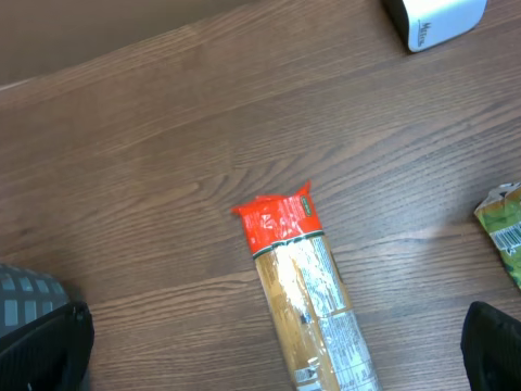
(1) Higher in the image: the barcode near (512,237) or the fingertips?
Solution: The barcode near (512,237) is higher in the image.
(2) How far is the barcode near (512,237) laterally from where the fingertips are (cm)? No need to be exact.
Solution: Lining my fingers up with the barcode near (512,237) takes a sideways move of 22 cm right.
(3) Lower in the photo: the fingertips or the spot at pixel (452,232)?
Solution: In the photo, the fingertips appear lower than the spot at pixel (452,232).
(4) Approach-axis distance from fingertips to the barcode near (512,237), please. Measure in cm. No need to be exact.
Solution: The approach-axis offset between the TCP and the barcode near (512,237) is 20 cm.
